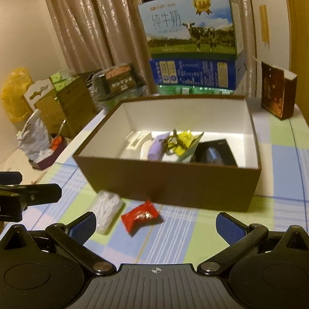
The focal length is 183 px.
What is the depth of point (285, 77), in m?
0.37
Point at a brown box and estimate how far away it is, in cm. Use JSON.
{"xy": [169, 186], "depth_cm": 31.0}
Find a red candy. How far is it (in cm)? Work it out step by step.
Position in the image: (141, 217)
Endpoints: (124, 225), (154, 207)
Span in pixels = sqrt((154 - 124)^2 + (225 - 207)^2) = 35 px
Physical span: about 6.6 cm
Depth = focal length * physical span / span in pixels = 183 * 6.6 / 35 = 34.5 cm
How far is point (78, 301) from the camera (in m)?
0.04
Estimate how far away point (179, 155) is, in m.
0.42
